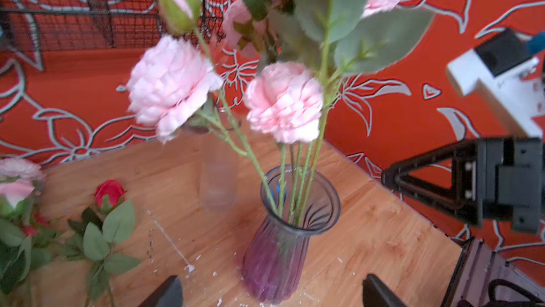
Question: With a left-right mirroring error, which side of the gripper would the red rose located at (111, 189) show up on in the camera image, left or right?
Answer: right

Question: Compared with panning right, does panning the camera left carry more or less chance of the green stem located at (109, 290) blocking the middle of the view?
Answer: more

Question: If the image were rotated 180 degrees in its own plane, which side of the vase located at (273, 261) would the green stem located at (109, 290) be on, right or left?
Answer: right

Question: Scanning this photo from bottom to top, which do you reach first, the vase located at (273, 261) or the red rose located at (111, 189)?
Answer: the vase

